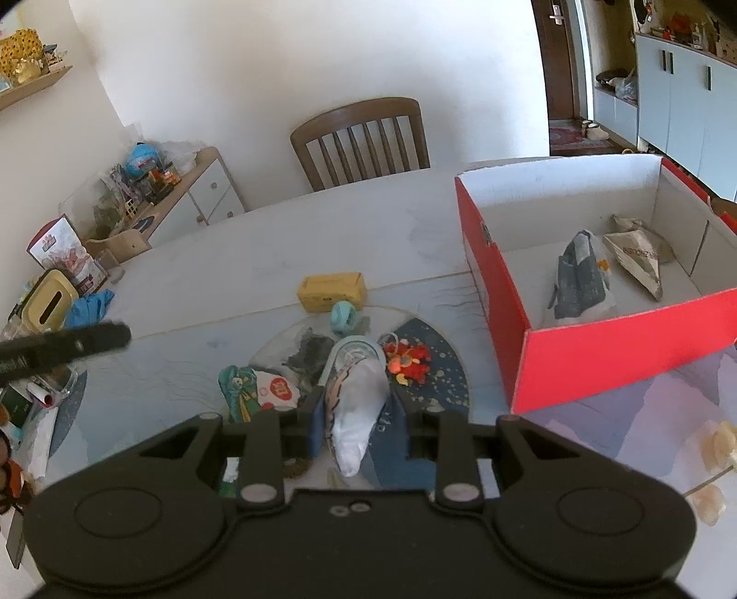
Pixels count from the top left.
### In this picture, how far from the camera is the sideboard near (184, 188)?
96.2 cm

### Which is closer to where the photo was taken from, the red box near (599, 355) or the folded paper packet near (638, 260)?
The red box

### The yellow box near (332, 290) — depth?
37.6 cm

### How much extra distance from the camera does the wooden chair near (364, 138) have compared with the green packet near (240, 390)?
85.0 cm

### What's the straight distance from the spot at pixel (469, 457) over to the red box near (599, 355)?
18.2 cm

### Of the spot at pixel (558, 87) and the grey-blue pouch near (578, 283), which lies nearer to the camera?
The grey-blue pouch near (578, 283)

